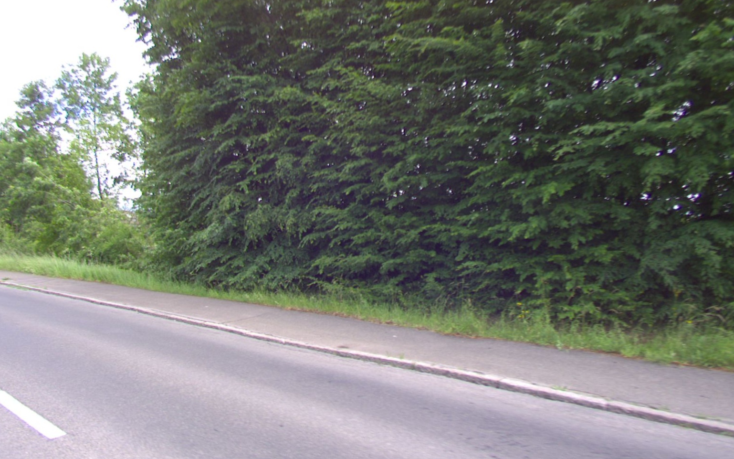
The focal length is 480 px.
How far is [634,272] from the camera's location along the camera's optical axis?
8.05 meters

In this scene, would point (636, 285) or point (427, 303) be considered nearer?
point (636, 285)

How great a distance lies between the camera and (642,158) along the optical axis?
7721 millimetres

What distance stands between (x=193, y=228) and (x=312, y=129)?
15.2ft

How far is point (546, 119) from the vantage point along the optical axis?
25.3ft

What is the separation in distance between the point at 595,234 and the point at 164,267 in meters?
12.5

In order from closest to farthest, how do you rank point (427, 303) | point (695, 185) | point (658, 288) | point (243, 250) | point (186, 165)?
point (695, 185) < point (658, 288) < point (427, 303) < point (243, 250) < point (186, 165)

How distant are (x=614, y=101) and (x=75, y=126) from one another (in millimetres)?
26396

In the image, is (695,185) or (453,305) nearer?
(695,185)

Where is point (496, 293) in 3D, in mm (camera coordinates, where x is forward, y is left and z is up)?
(9560, -2493, -1207)

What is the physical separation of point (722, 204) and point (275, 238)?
29.4 ft

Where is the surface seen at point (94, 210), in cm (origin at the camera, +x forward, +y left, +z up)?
(2305, 1385, 91)

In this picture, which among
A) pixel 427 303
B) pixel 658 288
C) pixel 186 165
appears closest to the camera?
pixel 658 288

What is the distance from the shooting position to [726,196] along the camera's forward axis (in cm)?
741

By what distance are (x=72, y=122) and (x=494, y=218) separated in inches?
1027

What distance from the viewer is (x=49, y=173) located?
884 inches

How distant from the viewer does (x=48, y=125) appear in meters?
25.6

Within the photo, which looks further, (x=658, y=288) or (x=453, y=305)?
(x=453, y=305)

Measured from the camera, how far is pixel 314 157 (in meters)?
11.5

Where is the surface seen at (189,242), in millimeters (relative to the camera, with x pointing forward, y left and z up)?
(14132, 5428, -390)

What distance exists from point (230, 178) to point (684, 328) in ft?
37.3

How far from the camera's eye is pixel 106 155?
2575 cm

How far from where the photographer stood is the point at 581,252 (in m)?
8.74
